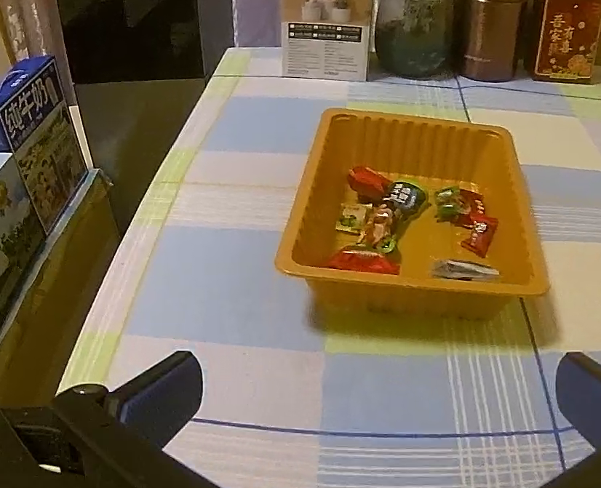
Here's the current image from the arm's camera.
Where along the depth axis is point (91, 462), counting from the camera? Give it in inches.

3.0

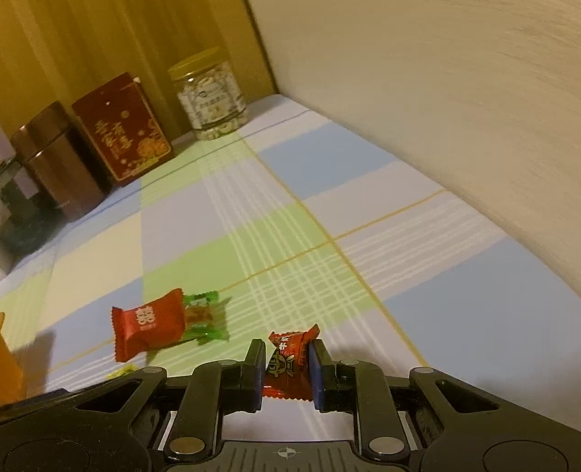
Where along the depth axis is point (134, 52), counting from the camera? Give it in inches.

19.1

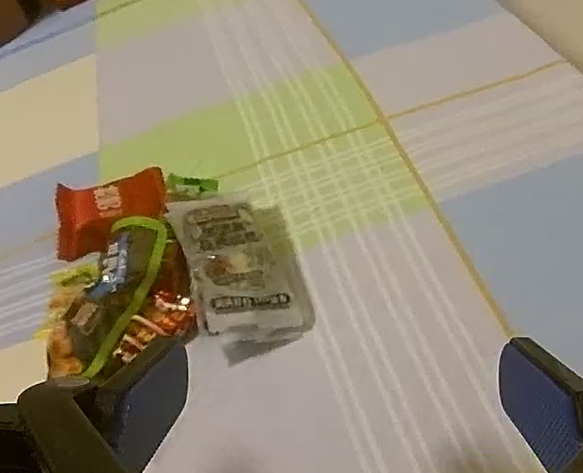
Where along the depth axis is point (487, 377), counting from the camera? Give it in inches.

10.1

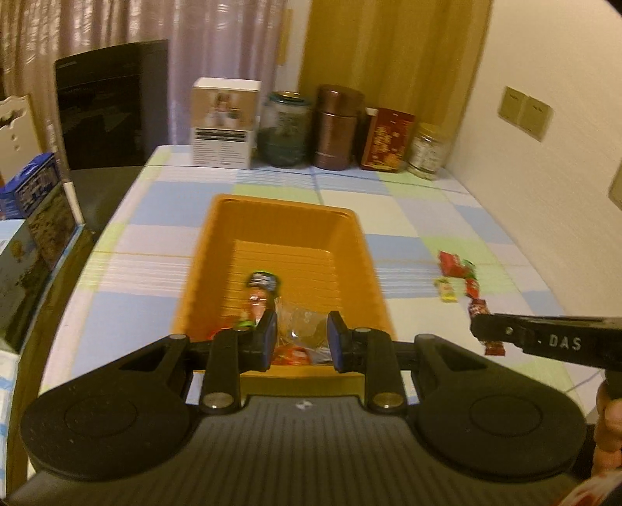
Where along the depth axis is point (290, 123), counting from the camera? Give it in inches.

23.2

